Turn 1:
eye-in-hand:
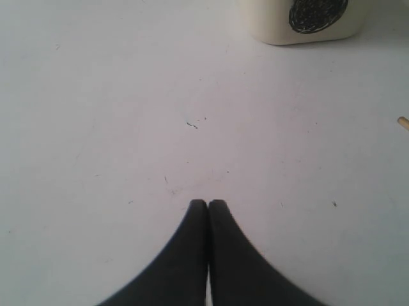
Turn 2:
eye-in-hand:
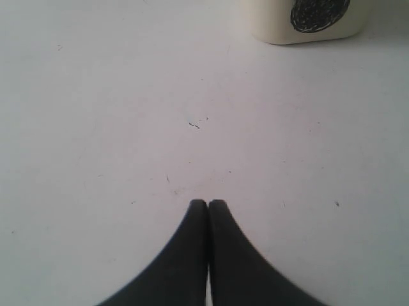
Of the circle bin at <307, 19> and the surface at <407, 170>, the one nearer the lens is the surface at <407, 170>.
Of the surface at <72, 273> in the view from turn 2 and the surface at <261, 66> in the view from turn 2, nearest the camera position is the surface at <72, 273> in the view from turn 2.
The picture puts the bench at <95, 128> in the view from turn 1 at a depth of 32 cm.
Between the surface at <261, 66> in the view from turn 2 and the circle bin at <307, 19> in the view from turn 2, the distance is 9 cm.
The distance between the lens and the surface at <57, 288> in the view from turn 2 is 23 cm.
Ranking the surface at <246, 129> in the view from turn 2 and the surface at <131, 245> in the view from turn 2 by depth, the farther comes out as the surface at <246, 129> in the view from turn 2.
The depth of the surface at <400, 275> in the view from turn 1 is 20 cm.
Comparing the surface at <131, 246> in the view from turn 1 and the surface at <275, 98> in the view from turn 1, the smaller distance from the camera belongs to the surface at <131, 246> in the view from turn 1.
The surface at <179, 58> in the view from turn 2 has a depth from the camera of 45 cm.
